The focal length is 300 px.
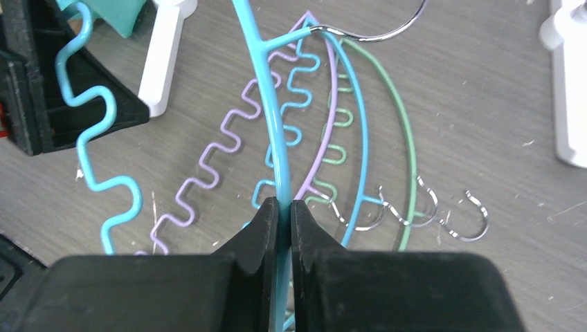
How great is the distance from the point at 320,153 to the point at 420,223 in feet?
0.44

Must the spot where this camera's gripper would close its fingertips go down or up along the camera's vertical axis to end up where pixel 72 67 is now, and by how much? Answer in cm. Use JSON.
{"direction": "up", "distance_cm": 7.6}

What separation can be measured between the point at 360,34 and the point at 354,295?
1.395 feet

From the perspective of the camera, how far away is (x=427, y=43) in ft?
1.28

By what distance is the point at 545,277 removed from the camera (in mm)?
308

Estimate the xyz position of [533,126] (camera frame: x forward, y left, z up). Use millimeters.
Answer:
(353, -291, 51)

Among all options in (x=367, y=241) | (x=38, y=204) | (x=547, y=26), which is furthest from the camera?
(x=547, y=26)

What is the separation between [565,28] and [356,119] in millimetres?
275

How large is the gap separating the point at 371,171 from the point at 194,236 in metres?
0.21

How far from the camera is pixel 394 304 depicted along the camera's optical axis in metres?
0.03

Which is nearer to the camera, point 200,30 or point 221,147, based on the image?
point 221,147

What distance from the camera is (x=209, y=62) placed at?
0.40 meters

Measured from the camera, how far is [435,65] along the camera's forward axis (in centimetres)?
38.1

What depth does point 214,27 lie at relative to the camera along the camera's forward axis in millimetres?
410

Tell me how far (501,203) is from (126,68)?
0.49 meters

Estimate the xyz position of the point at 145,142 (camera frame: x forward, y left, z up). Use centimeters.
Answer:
(36.7, 17.8, 3.4)

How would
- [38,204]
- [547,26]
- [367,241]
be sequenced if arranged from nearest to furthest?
1. [367,241]
2. [38,204]
3. [547,26]

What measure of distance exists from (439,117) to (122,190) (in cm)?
38.8

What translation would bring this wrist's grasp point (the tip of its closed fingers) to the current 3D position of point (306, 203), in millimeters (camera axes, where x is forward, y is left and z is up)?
(188, -22, -20)

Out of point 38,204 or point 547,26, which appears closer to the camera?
point 38,204

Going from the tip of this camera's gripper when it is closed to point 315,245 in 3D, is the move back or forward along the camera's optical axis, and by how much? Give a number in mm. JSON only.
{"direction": "back", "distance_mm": 63}

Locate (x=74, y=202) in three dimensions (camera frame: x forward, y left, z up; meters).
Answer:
(0.350, 0.254, -0.038)

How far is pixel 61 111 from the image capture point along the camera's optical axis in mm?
168

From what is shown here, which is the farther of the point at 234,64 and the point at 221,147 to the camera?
the point at 234,64

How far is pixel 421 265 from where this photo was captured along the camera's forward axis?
34 mm

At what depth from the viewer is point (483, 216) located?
1.074 ft

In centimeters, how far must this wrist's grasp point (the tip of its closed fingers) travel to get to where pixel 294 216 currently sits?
3.5
